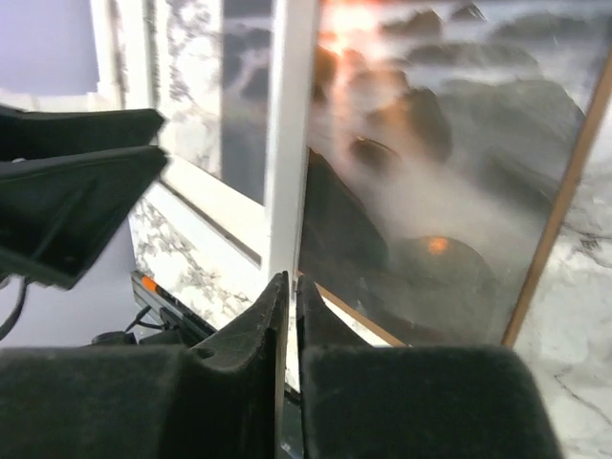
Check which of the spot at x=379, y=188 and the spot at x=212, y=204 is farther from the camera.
spot at x=212, y=204
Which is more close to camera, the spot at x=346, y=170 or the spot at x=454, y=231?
spot at x=454, y=231
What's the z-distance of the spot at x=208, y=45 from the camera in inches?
14.2
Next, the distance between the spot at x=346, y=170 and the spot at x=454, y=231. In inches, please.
3.3
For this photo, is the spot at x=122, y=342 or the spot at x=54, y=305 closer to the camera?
spot at x=122, y=342
